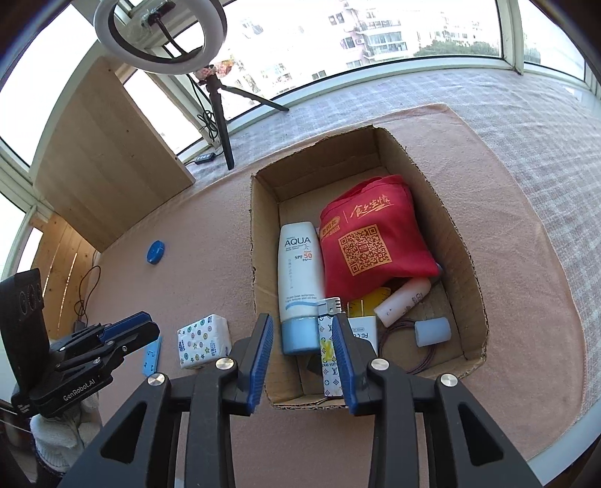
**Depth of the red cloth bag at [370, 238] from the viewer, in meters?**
0.186

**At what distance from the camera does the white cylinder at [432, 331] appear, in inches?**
6.4

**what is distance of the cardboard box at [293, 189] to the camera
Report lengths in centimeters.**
29.5

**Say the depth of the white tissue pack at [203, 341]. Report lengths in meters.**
0.240

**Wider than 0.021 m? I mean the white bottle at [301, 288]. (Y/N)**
Y

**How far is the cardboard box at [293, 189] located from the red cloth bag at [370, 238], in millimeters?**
149

